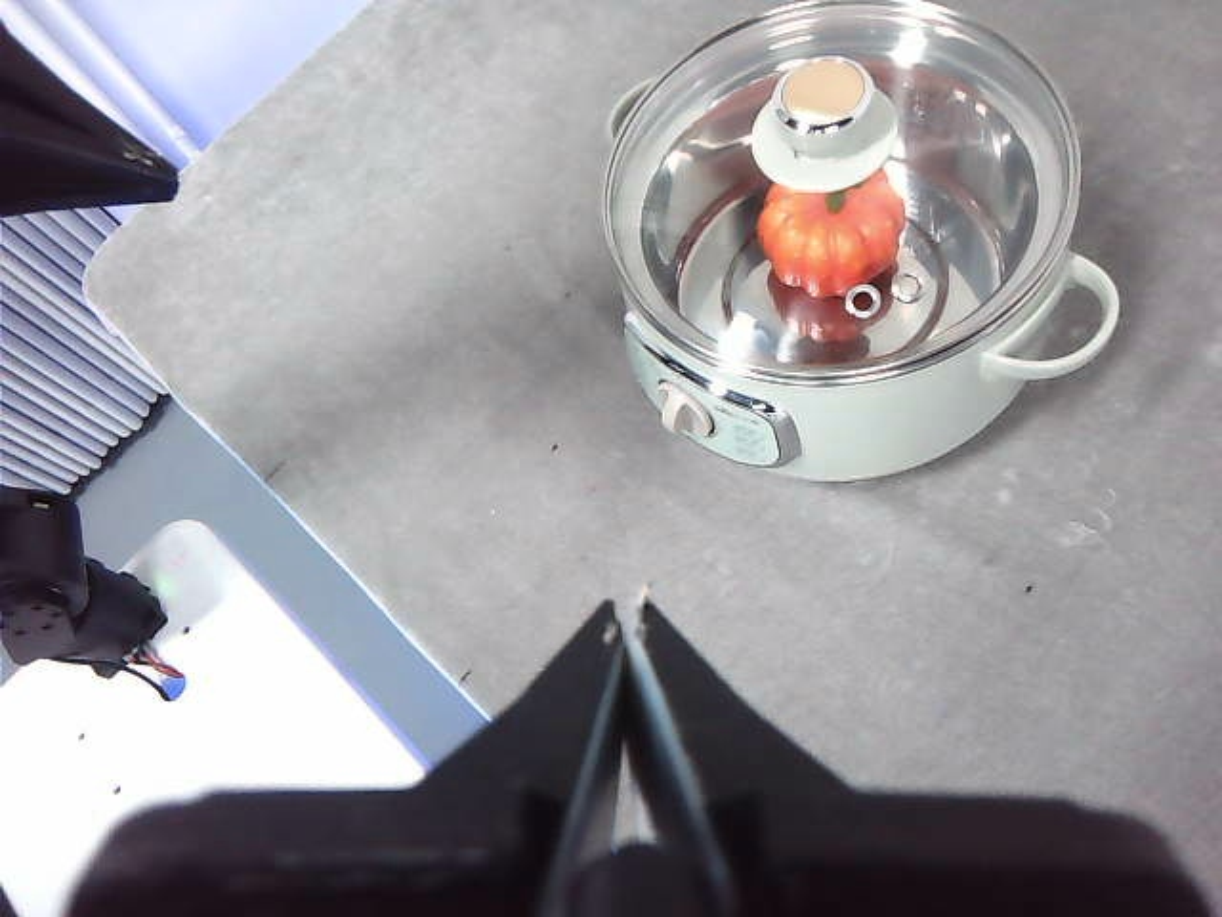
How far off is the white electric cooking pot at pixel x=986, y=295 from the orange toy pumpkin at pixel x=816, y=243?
10.7 cm
